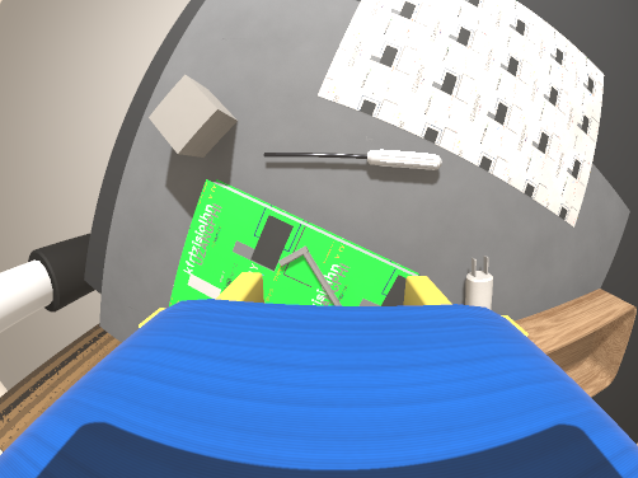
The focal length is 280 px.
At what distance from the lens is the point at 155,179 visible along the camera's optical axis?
230mm

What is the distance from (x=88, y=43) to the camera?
0.911 meters

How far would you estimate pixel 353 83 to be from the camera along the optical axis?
0.669 feet

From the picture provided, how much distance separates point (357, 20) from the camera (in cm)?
19.1

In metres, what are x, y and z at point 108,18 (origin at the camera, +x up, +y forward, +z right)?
(1.188, 0.878, -1.175)

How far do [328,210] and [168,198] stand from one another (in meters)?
0.149

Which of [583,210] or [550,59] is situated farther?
[583,210]

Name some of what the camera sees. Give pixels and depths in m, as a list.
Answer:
- bin (591, 351): 0.238 m
- book (268, 239): 0.213 m
- hex key (315, 271): 0.211 m
- screwdriver (379, 158): 0.204 m
- block (192, 118): 0.175 m
- charger (479, 286): 0.208 m

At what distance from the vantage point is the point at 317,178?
22.3 cm

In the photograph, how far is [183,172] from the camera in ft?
0.746

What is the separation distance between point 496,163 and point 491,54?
0.109 meters

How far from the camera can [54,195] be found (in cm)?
109.8

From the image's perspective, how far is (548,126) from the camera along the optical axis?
7.70 inches

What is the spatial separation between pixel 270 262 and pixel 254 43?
191 mm

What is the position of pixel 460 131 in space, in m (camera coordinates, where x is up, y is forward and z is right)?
(0.092, 0.206, 0.120)

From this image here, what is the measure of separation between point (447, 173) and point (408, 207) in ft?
0.151
